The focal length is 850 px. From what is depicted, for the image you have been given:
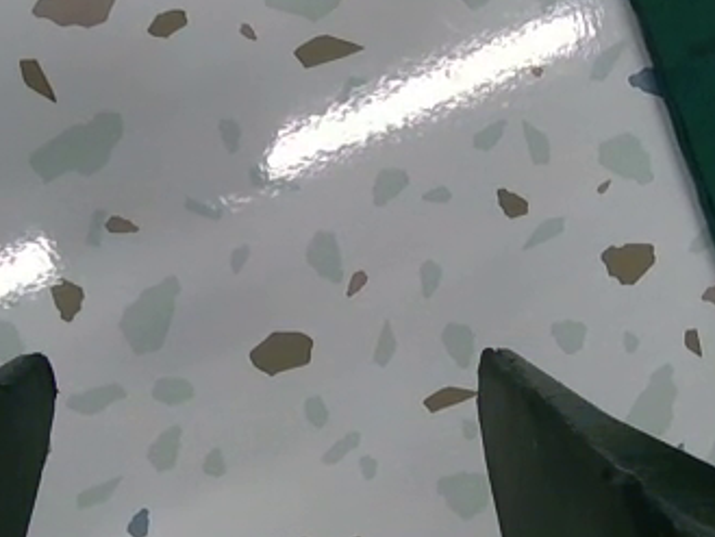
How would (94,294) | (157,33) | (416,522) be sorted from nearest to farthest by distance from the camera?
(157,33) < (94,294) < (416,522)

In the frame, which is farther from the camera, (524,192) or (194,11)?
(524,192)

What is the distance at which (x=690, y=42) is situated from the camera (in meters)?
0.25

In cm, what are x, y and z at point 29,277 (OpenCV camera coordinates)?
(-8.9, 0.2, 22.6)

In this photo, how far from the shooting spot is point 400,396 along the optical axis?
10.75 inches

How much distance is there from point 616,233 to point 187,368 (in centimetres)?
14.0

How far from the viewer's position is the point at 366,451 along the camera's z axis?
277 millimetres

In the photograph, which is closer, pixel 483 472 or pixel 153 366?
pixel 153 366

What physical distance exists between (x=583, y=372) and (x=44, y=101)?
0.19 meters

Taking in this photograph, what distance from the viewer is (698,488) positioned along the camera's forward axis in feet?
0.29

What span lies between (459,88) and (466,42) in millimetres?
13

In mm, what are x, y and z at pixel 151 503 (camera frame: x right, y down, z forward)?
(-64, 72, 261)

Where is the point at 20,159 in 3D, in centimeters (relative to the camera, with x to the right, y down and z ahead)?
(-8.8, -2.8, 21.4)

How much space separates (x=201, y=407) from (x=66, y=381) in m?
0.04

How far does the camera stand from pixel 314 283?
25.0 cm

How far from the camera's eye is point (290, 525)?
27.9 centimetres

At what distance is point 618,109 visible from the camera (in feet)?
0.85

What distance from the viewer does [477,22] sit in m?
0.24

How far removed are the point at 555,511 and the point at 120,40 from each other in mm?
159

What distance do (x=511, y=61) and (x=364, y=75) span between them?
0.145 feet

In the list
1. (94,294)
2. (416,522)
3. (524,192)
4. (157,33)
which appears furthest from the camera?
(416,522)

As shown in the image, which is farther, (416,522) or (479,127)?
(416,522)

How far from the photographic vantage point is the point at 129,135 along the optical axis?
0.721ft
